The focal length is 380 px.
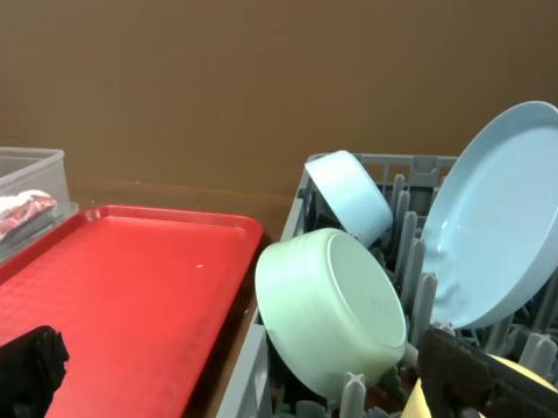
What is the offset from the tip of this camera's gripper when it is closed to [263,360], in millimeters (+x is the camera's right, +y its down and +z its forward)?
(1, 56, 130)

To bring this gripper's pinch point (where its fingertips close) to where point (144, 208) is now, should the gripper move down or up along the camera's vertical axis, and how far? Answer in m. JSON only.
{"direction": "up", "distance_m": 0.035}

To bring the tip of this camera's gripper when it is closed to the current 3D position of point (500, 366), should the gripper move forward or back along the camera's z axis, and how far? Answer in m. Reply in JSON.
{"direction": "back", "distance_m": 0.019}

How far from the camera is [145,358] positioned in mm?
324

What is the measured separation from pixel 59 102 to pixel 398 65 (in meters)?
0.61

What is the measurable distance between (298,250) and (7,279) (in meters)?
0.39

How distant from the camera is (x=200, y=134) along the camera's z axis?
65.2 cm

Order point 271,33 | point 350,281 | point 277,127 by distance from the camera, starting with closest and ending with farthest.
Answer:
point 350,281, point 271,33, point 277,127

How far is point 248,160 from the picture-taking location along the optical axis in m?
0.65

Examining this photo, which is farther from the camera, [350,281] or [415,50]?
[415,50]

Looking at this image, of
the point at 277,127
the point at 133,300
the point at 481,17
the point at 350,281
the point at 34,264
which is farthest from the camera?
the point at 277,127

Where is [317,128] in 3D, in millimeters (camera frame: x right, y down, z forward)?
(60, -127, 603)

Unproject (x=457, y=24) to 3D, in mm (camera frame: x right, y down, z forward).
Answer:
(228, -238, 509)

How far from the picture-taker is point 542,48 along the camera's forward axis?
1.646 ft

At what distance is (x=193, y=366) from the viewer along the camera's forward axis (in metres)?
0.32

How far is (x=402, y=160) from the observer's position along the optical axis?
517 millimetres

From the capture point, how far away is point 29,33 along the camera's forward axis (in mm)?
644

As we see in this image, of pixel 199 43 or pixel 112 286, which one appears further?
pixel 199 43

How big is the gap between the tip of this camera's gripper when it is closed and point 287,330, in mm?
139

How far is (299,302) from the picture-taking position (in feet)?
0.75

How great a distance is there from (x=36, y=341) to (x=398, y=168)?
0.50 meters

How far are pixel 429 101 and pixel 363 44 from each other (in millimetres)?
123

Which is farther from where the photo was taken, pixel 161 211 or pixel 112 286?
pixel 161 211

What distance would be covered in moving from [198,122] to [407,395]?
0.52m

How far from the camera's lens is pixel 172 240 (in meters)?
0.51

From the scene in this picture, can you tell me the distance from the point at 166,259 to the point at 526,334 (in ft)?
1.21

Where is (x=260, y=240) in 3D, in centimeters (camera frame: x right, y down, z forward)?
(-2.5, 4.3, 51.0)
